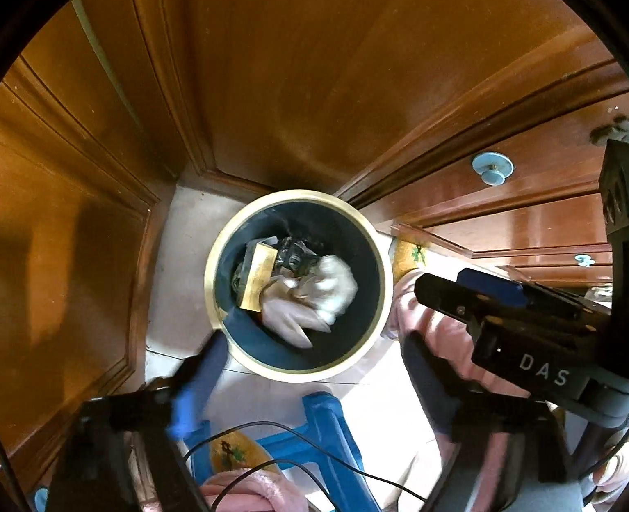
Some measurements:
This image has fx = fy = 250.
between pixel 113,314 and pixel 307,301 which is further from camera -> pixel 307,301
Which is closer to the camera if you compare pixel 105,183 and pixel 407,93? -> pixel 407,93
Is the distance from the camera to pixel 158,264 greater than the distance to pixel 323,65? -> yes
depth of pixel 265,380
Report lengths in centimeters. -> around 47.8 centimeters
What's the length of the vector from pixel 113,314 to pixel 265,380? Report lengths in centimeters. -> around 33.7 centimeters
